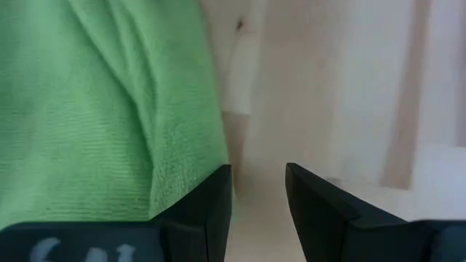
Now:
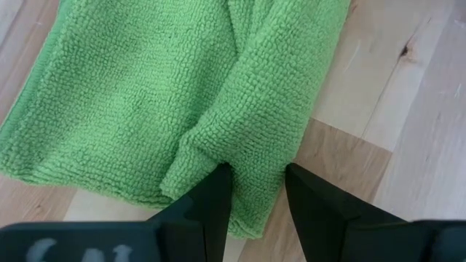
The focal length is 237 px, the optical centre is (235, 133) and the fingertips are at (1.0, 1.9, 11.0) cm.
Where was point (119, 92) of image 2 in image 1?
[34, 151]
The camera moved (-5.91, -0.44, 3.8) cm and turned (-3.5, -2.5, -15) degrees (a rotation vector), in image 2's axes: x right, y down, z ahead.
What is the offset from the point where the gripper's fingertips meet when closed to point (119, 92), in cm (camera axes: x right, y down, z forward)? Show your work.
Same point in image 1: (34, 151)
Lens distortion: small
Corrected for the turn = (34, 151) rotated by (3.5, 2.5, 15) degrees = (54, 87)
Parallax in x = 54 − 119 = -65 px
Pixels from centre = 54 − 235 = -181 px
Depth = (focal length × move right − pixels from centre × move ahead) ÷ parallax = (237 × (-5.91) − (-181) × 3.8) ÷ (-65) = (-1400.67 − (-687.8)) ÷ (-65) = -712.87 ÷ (-65) = 11.0 cm
Right of the camera = (x − centre x) × depth ÷ focal length = (119 − 235) × 11.0 ÷ 237 = -5.4 cm
Down from the camera = (y − centre y) × depth ÷ focal length = (92 − 133) × 11.0 ÷ 237 = -1.9 cm
From the fingertips = (right, down, depth) − fingertips = (-5.4, -1.9, 11.0) − (1.0, 1.9, 11.0) = (-6.4, -3.8, 0.0) cm
If I closed now, would that point be between the fingertips? no
